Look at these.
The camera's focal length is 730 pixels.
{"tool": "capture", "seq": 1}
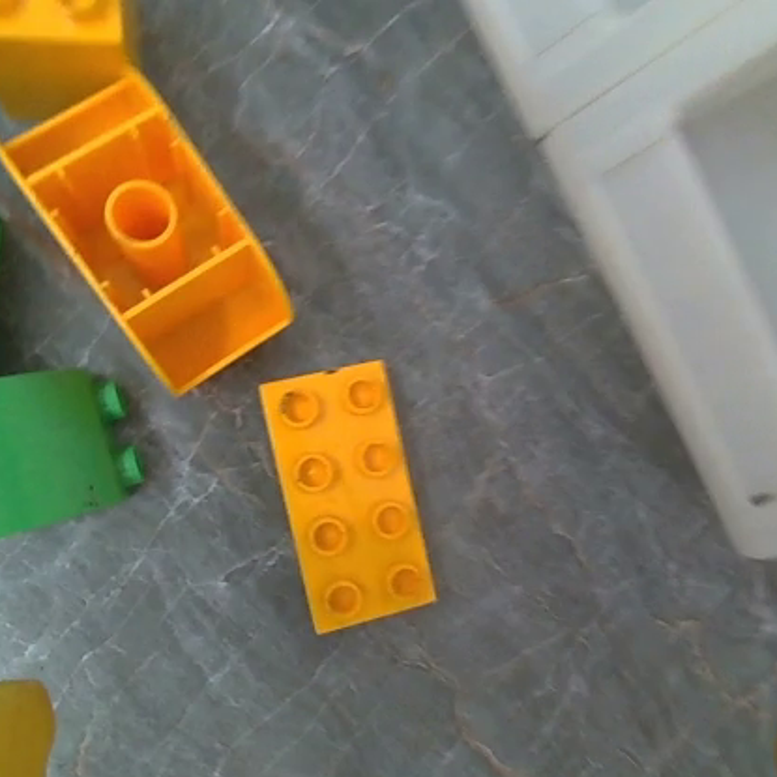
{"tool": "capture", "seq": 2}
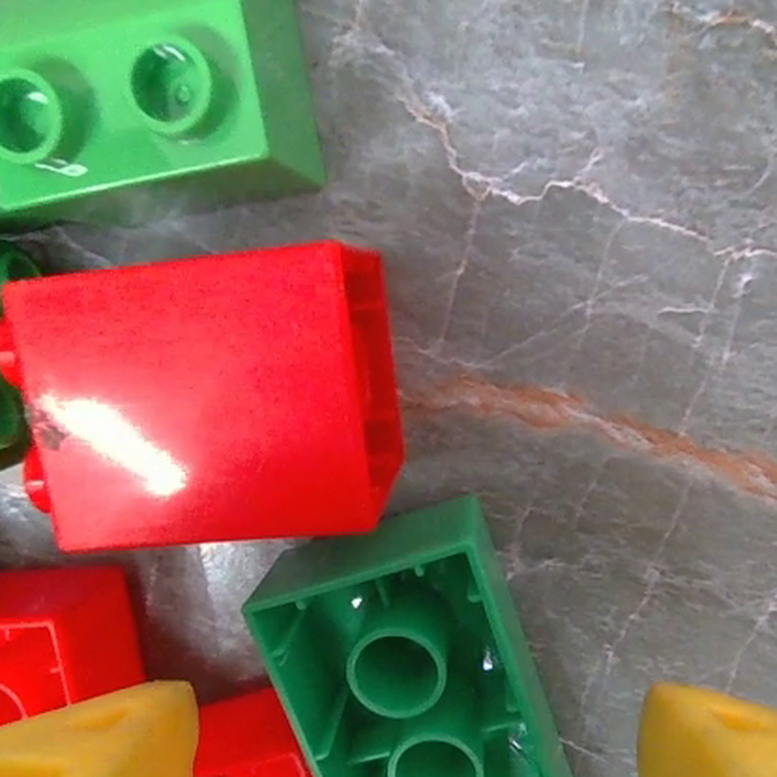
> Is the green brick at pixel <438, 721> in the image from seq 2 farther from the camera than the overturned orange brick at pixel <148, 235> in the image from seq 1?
no
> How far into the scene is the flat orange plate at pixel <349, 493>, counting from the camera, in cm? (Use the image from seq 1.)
18.3 centimeters
